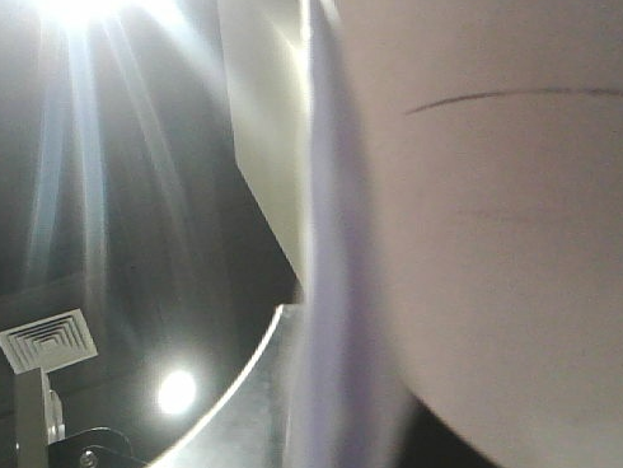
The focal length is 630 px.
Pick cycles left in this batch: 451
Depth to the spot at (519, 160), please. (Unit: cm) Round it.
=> 9 centimetres
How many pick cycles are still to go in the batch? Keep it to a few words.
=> 451 pick cycles
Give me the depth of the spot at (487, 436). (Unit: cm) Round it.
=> 11 centimetres
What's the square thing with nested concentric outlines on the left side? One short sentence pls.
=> It's a ceiling air vent.
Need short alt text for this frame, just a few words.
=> Tilted view of a dark ceiling past a blurry close-up surface
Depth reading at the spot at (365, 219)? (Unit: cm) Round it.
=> 13 centimetres
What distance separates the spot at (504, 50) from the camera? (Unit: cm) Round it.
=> 9 centimetres
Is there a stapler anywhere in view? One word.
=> No
